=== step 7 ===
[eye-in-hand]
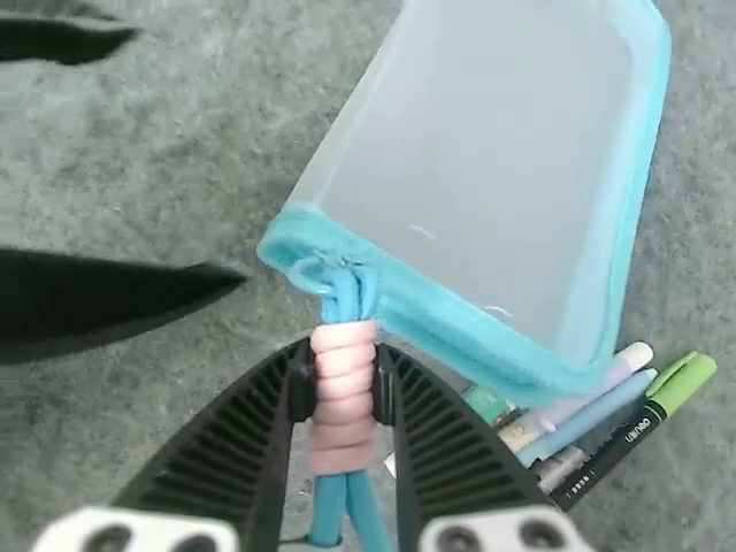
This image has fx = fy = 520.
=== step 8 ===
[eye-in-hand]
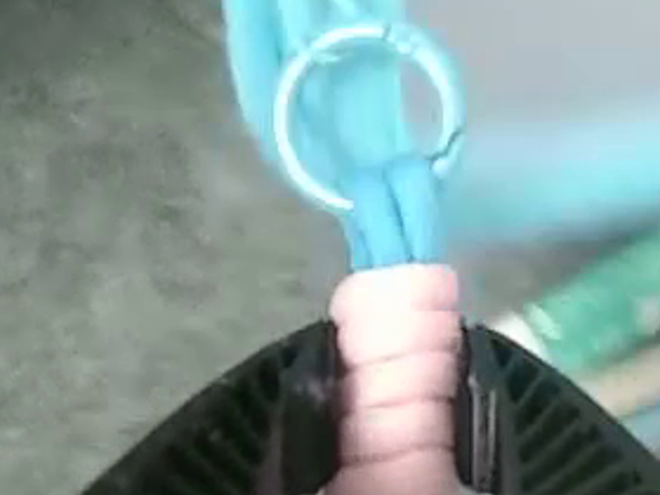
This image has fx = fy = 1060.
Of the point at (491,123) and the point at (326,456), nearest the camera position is the point at (326,456).
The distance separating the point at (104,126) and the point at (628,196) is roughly twelve centimetres.
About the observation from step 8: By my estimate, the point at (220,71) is twenty-four centimetres from the camera.
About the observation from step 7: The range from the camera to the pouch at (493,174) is twenty-six centimetres.
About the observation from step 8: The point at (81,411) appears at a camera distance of twenty-five centimetres.
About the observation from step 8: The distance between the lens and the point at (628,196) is twenty-four centimetres.
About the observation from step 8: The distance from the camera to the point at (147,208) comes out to twenty-four centimetres.
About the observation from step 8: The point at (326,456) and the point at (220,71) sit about thirteen centimetres from each other.
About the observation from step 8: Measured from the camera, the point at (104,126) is twenty-four centimetres away.
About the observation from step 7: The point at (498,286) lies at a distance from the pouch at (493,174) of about six centimetres.
